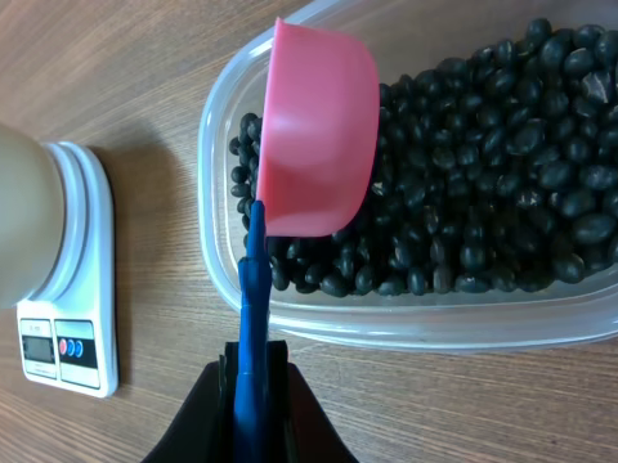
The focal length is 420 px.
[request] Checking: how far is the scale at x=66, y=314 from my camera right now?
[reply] Estimated at 0.352m.
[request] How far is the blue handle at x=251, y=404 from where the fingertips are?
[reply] I estimate 0.023m.
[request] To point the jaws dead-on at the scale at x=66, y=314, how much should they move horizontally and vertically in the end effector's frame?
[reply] You'd move 0.161m to the left and 0.140m down.
